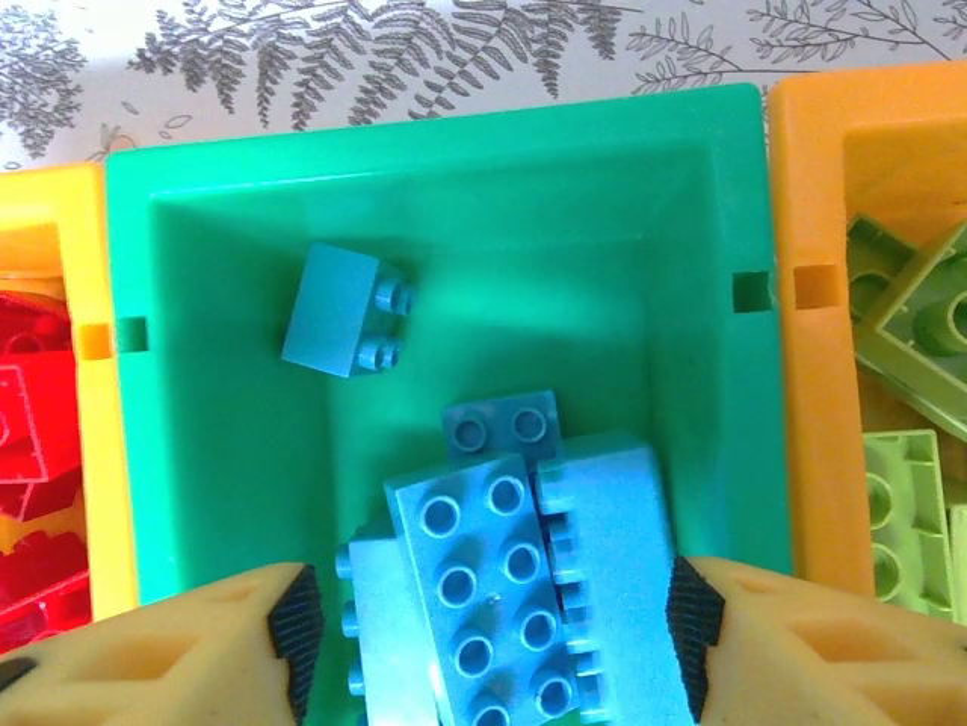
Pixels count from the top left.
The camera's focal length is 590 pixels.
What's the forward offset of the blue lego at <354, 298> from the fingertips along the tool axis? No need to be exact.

about 7 cm

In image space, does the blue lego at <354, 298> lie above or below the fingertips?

above

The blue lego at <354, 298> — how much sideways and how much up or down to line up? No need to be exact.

3 cm to the left, 2 cm up

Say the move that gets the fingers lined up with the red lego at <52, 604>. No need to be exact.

11 cm to the left, 5 cm down

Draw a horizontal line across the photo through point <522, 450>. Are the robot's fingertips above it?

no

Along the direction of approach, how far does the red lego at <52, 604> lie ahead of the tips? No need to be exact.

about 4 cm

